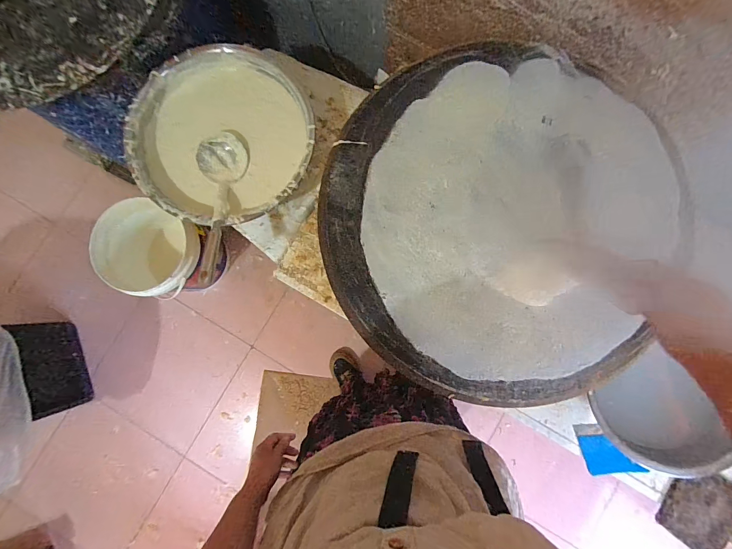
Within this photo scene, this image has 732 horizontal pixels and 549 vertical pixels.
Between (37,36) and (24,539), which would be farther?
(24,539)

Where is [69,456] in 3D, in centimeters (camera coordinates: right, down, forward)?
(-118.7, 72.8, 130.0)

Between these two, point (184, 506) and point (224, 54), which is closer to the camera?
point (224, 54)

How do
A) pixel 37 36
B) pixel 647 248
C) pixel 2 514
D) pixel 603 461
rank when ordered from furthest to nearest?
1. pixel 2 514
2. pixel 603 461
3. pixel 37 36
4. pixel 647 248

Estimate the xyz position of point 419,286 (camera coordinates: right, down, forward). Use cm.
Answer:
(7.8, 1.8, 46.9)

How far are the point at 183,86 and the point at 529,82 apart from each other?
27.20 inches

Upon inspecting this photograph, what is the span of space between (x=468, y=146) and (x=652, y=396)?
2.212 feet

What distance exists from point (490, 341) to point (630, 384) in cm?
50.5

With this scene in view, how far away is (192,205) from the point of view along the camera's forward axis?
733mm

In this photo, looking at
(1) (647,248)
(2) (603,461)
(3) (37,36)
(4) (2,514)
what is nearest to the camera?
(1) (647,248)

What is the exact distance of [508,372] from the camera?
0.459 meters

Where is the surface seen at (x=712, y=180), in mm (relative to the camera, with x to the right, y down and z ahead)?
(755, -206, 709)

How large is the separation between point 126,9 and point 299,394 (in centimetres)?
121.7

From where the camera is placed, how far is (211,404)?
1321 mm

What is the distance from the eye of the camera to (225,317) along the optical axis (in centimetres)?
137.5

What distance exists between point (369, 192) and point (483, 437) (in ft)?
3.908

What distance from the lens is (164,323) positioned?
134.9 centimetres

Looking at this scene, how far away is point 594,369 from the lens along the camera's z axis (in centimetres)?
46.0

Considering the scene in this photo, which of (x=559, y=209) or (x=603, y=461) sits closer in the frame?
(x=559, y=209)

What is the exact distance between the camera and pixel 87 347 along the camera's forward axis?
4.284ft

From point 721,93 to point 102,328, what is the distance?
6.315ft

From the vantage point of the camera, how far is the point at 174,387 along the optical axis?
1318 millimetres

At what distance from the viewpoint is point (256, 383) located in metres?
1.338
